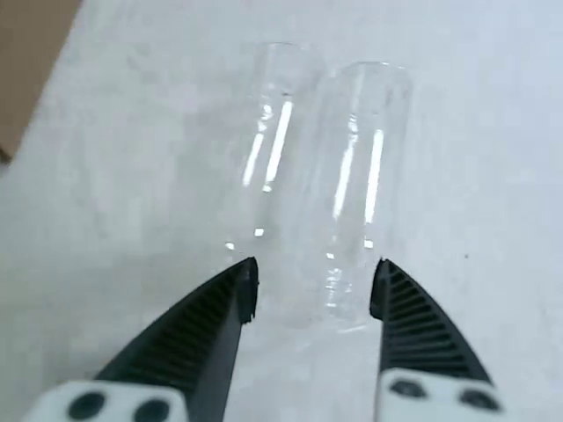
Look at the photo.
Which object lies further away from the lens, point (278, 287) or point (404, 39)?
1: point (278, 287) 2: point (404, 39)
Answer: 2
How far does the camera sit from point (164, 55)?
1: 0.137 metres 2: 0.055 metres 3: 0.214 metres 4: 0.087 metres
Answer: 3
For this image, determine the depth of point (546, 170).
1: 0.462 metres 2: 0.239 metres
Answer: 2
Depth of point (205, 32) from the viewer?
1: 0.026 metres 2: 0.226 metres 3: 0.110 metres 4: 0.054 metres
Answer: 2
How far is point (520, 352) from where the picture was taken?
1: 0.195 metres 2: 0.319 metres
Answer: 1
